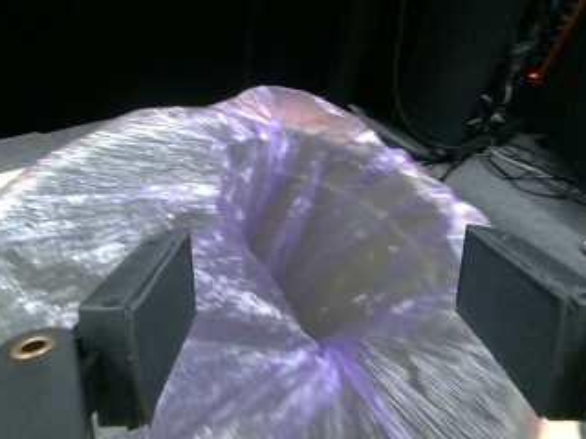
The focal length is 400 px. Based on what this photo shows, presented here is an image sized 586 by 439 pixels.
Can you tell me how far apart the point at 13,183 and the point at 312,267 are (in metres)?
0.157

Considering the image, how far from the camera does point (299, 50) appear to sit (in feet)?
4.818

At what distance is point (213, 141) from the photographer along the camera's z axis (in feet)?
0.657

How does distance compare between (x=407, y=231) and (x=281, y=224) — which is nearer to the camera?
(x=407, y=231)

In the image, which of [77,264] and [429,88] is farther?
[429,88]

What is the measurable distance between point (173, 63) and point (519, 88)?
144.9cm

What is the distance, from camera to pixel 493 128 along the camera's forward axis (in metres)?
1.763

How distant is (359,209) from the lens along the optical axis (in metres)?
0.221

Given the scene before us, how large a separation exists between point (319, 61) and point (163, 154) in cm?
147.7

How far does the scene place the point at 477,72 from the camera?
1414mm

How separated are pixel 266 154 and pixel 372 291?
0.094 meters

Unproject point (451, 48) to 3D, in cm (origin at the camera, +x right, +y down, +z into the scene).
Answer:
(57.2, -61.8, 143.1)

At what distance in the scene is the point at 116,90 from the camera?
4.199ft

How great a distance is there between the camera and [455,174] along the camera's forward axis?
167.6cm

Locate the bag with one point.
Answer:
[271, 275]

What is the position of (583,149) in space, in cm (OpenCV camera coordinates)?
(111.5, -27.1, 151.9)

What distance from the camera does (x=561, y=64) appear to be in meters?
1.647
